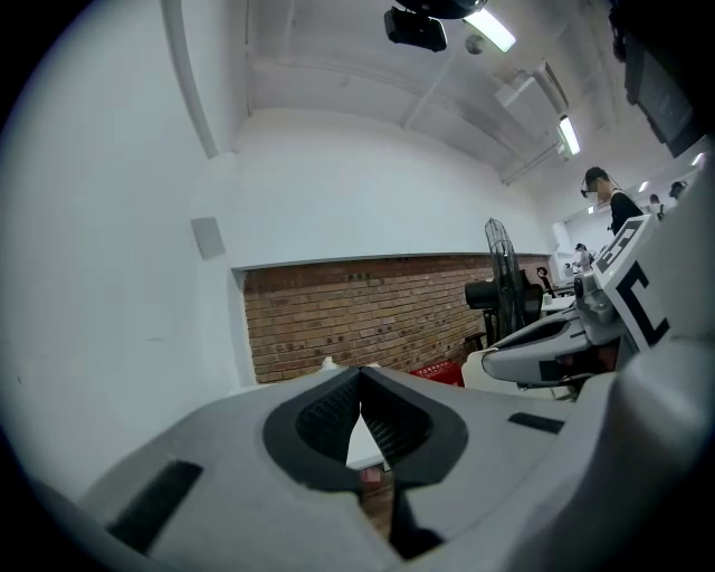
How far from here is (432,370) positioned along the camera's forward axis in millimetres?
1145

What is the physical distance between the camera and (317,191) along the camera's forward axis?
107.9cm

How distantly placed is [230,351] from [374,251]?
1.056m

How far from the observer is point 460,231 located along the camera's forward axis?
147.6cm

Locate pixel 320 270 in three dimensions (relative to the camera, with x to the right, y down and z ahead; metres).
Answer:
(-0.265, -0.105, 1.158)

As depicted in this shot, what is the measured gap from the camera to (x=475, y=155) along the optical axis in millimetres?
2067

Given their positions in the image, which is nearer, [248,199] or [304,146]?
[248,199]

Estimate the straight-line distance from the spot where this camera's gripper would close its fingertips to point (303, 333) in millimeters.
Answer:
1042

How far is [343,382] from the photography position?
3.38 inches

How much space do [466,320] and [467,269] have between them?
1.760 ft

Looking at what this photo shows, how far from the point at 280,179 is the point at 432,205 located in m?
1.304

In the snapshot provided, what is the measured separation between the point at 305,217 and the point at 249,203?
38.6 cm

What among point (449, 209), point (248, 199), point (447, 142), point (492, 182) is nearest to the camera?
point (248, 199)

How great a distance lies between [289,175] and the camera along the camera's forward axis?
1.037 metres

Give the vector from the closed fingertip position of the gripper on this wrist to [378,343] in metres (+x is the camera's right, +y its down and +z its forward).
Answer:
(0.138, 0.367, 1.075)

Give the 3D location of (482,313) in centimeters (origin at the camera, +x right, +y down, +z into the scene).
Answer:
(134.0, 29.8, 157.3)

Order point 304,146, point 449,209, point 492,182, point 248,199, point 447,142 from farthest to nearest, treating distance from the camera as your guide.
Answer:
point 492,182 > point 447,142 > point 449,209 > point 304,146 > point 248,199

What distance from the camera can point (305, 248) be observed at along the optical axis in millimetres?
999

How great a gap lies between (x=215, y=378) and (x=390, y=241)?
1.382 meters

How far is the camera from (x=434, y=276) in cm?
144.6

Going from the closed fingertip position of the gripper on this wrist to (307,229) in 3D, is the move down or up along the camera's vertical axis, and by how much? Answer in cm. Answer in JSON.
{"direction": "up", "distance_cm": 41.2}

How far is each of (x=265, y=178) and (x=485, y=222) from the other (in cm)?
229.4

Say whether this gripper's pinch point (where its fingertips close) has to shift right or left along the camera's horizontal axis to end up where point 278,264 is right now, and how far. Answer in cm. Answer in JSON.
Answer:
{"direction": "left", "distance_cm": 48.4}

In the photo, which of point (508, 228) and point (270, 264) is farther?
point (508, 228)

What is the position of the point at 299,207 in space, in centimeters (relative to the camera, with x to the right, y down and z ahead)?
(-38.3, -52.1, 102.2)

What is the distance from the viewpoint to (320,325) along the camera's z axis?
1091mm

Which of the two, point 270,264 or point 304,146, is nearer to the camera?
point 270,264
